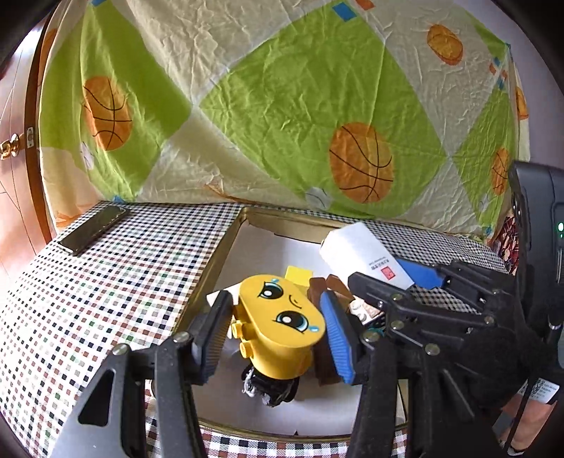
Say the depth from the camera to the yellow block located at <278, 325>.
10.2 cm.
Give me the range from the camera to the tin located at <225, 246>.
25.2 cm.
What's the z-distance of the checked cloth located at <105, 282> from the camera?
20.5 cm.
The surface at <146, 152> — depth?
32.9 cm.
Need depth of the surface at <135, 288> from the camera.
21.1 cm.
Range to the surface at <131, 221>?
33.0 cm.
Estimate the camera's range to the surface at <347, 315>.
9.2 cm.
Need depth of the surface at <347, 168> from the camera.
37.0 cm.
